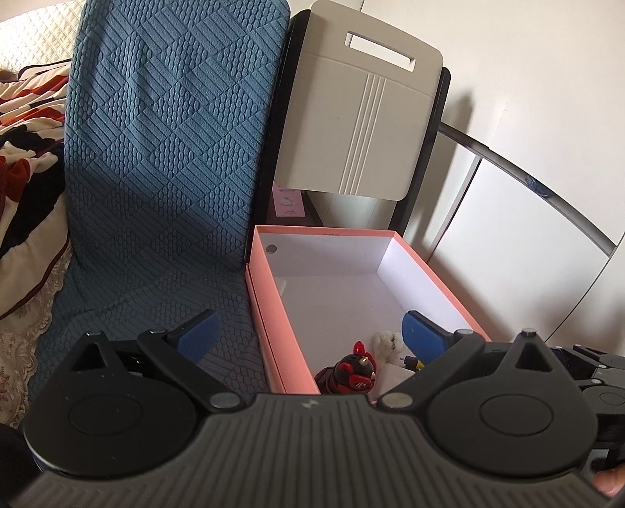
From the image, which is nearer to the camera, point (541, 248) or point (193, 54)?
point (193, 54)

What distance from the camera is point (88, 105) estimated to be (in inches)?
12.64

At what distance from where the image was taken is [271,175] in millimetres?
472

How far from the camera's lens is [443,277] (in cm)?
66.0

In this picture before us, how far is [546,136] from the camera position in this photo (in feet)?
1.31

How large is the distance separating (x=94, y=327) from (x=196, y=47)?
455mm

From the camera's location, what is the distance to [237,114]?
0.41 m

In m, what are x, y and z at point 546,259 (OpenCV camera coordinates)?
(0.436, 0.026, 0.412)

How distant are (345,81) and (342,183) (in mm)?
188

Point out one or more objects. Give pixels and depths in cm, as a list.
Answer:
- beige board [359,125]: 48.7 cm
- blue textured cover [168,156]: 41.7 cm
- small white fluffy toy [387,341]: 42.8 cm
- pink box [261,301]: 44.1 cm

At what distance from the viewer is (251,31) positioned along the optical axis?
1.142ft

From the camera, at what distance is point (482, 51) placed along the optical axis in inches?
20.29

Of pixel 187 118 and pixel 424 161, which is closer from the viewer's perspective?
pixel 187 118

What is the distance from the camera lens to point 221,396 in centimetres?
6.2

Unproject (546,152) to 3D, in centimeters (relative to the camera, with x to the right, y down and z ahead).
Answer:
(45.2, -17.8, 40.3)

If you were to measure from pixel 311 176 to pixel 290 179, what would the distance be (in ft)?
0.13

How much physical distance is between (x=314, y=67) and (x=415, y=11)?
28.69 inches
